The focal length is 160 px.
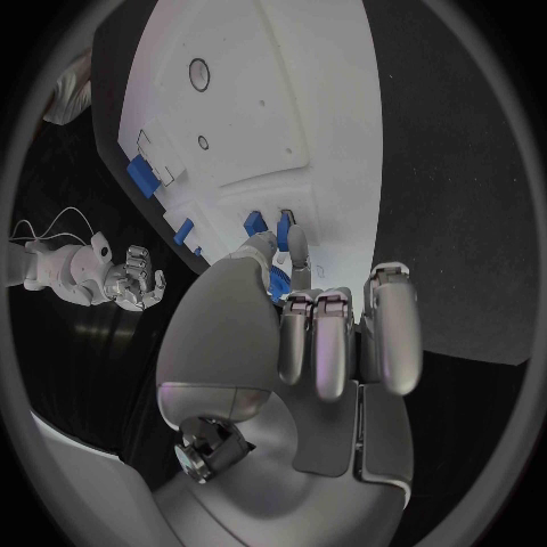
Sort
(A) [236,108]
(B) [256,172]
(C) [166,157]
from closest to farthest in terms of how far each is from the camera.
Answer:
(A) [236,108] → (B) [256,172] → (C) [166,157]

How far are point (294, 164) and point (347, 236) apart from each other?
7.0cm

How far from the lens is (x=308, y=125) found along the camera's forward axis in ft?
0.262

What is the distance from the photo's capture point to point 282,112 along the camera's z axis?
0.075 metres

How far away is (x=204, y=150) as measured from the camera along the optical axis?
0.391 ft

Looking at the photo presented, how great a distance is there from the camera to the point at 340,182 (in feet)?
0.325

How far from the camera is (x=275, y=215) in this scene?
5.72 inches

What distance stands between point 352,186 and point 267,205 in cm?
7.7

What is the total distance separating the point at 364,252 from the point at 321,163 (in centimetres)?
7.8

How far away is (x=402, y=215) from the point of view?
9.3 cm

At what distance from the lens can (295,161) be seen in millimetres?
95

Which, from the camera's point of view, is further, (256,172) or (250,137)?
(256,172)

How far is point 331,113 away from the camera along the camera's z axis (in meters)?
0.069

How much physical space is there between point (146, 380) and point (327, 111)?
1627 millimetres

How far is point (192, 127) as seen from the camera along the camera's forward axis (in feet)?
0.339

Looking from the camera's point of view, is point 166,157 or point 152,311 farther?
point 152,311

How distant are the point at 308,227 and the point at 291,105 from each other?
0.082 metres

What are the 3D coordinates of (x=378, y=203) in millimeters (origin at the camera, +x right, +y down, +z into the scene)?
(74, -43, 94)

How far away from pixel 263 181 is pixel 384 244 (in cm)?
11.9

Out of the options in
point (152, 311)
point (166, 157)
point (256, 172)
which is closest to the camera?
point (256, 172)

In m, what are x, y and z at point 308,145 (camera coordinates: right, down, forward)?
(0.022, -0.071, 0.090)

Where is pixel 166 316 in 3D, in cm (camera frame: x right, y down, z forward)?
(-95.8, 27.9, 114.5)

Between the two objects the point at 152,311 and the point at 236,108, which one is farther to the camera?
the point at 152,311
